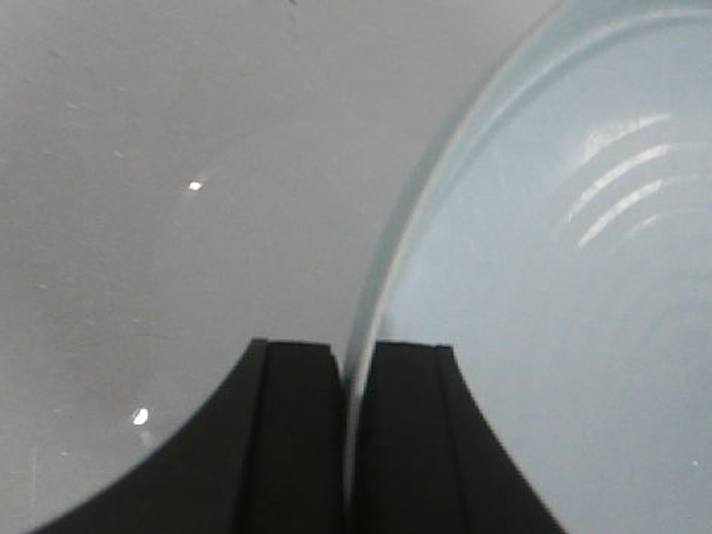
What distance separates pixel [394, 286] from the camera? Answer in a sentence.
I'd say 13.0 cm.

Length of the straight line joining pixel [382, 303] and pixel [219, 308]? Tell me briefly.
Roughly 9.3 cm in a straight line.

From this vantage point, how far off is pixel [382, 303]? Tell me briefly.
Depth: 13.1 cm.

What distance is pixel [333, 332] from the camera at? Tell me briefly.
Estimated at 22.7 cm.

